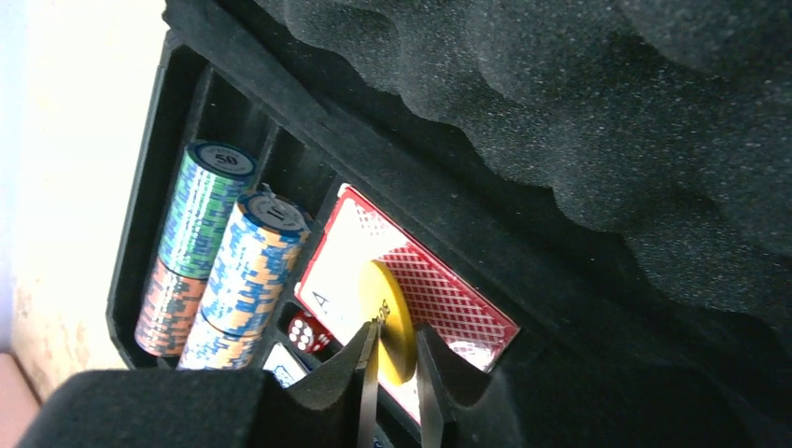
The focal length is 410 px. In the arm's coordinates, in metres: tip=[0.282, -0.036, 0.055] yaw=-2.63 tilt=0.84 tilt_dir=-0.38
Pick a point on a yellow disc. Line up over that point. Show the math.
Yellow disc: pixel (383, 305)
Going straight down, the gripper lands at: (396, 328)
Offset right in the picture: about -0.006 m
Offset up in the picture: about 0.007 m
Picture right, in the arm's axes = (cos(yaw), sin(yaw)) = (cos(-2.63), sin(-2.63)) = (-0.872, -0.490)
Picture up, in the arm's axes = (-sin(yaw), cos(yaw)) = (0.490, -0.872)
Move = offset right * picture right + offset up * picture up = -0.006 * (-0.872, -0.490) + 0.007 * (0.490, -0.872) = (0.009, -0.003) m
Target = tip + move = (0.282, -0.036) + (0.009, -0.003) = (0.291, -0.039) m
Length of the move = sqrt(0.009^2 + (-0.003)^2) = 0.009 m
Lined up before the move (within 0.02 m)? 0.009 < 0.02, so yes
